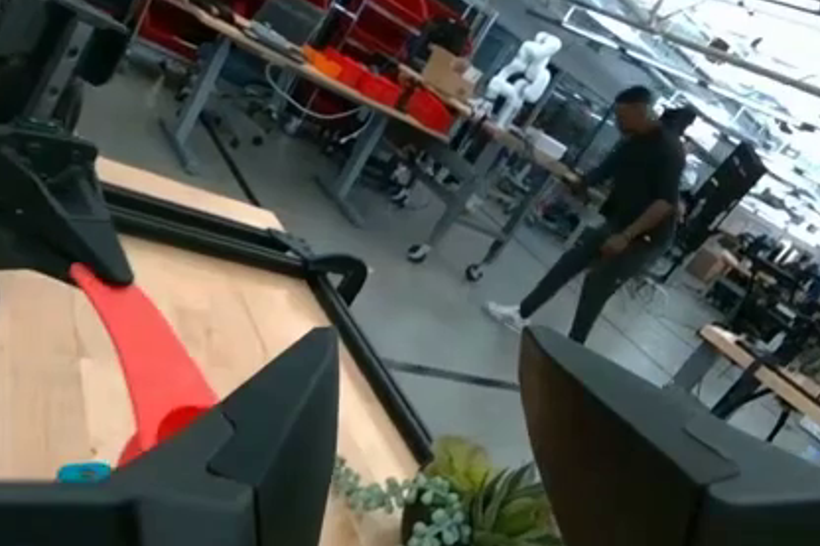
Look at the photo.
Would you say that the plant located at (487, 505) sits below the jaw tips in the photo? Yes.
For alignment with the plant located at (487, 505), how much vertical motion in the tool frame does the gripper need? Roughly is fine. It's 26cm down.
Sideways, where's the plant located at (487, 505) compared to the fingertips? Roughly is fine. Close to 7cm right.
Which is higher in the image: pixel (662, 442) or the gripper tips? In the image, the gripper tips appear higher than pixel (662, 442).
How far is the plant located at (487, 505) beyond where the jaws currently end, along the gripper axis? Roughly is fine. Roughly 24cm.
